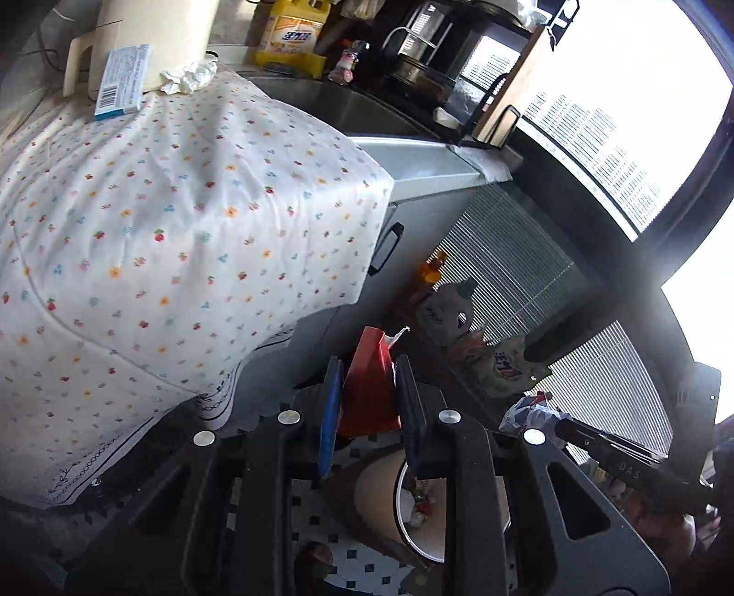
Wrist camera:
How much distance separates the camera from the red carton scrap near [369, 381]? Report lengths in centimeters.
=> Looks like 11.0 cm.
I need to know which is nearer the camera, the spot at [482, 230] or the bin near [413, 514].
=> The bin near [413, 514] is closer.
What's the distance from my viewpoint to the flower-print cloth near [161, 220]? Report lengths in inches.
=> 5.5 in.
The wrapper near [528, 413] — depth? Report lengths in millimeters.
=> 207 mm.
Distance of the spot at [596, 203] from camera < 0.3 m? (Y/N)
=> N.
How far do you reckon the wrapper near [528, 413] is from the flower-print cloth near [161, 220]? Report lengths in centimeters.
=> Around 32.2 cm.
